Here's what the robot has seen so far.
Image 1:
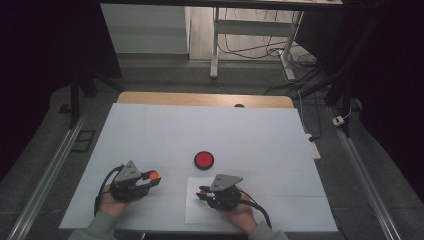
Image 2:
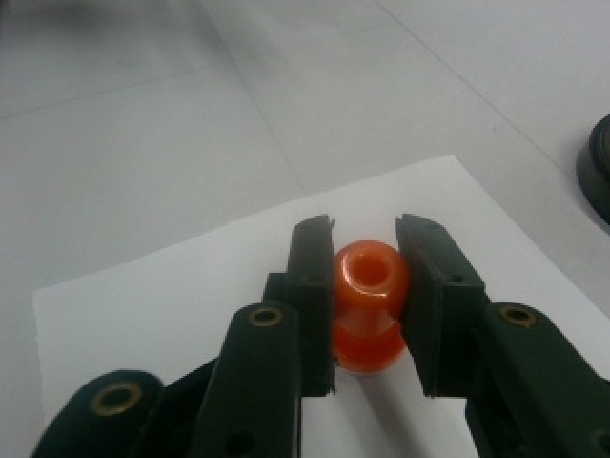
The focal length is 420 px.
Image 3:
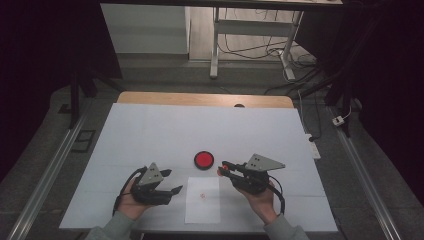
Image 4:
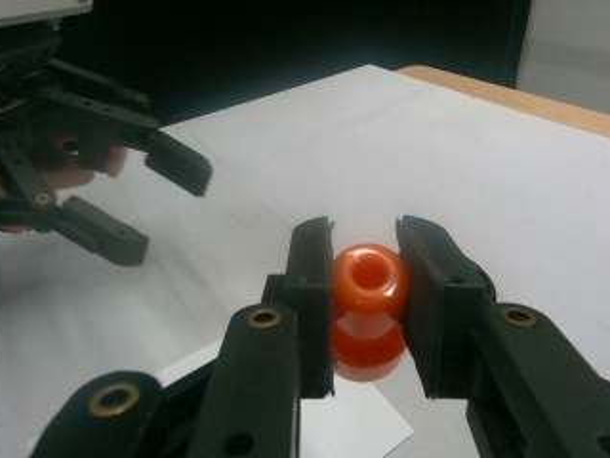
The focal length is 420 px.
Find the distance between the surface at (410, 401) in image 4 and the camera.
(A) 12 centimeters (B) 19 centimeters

B

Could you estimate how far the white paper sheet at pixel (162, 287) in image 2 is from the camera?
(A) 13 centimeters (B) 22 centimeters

A

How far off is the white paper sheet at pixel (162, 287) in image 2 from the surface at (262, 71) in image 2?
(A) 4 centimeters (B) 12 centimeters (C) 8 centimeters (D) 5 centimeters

B

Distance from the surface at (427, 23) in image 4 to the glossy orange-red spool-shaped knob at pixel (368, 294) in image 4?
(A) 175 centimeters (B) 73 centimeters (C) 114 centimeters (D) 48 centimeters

C

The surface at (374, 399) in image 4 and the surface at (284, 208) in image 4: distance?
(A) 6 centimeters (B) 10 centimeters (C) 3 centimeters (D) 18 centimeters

D

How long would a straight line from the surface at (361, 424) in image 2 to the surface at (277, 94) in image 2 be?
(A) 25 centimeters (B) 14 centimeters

B

